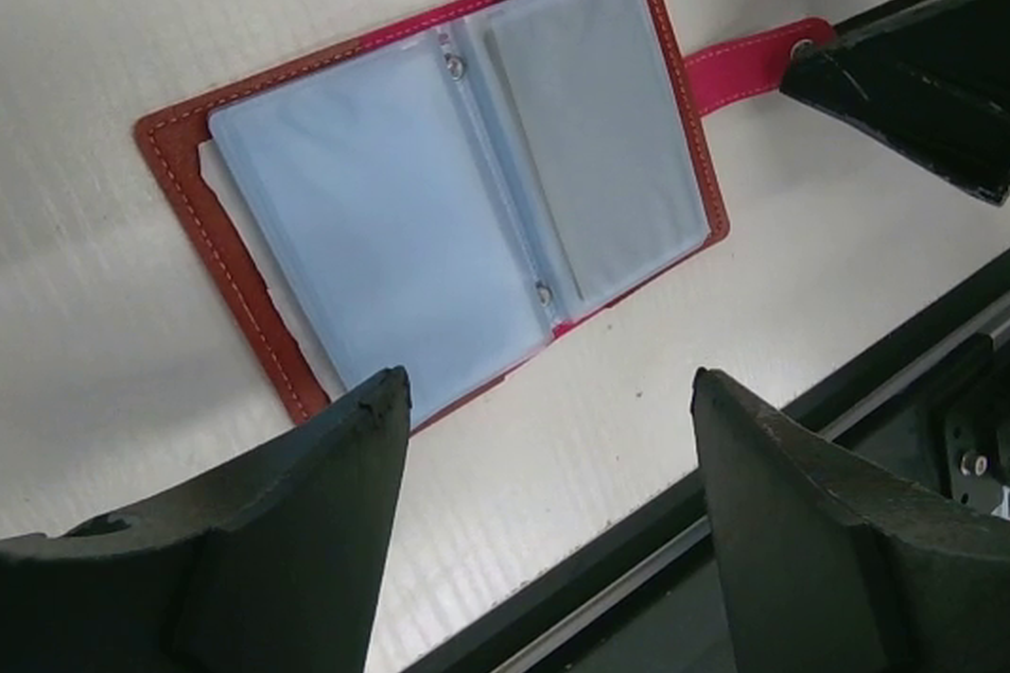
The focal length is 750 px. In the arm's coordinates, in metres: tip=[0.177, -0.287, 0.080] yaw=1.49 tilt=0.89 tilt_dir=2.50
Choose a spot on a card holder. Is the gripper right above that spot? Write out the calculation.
Card holder: pixel (470, 178)
Where the gripper would land: (424, 329)
Gap right in the picture ~ 0.016 m
Gap up in the picture ~ 0.040 m
Picture right, in the arm's axes = (cos(yaw), sin(yaw)) = (cos(1.49), sin(1.49)) = (0.081, 0.997)
Picture up, in the arm's axes = (-sin(yaw), cos(yaw)) = (-0.997, 0.081)
Move = gap right * picture right + gap up * picture up = 0.016 * (0.081, 0.997) + 0.040 * (-0.997, 0.081) = (-0.039, 0.019) m
Target = tip + move = (0.177, -0.287) + (-0.039, 0.019) = (0.138, -0.268) m
Distance to move = sqrt((-0.039)**2 + 0.019**2) = 0.043 m
Lined up (within 0.02 m)? 0.043 >= 0.02, so no
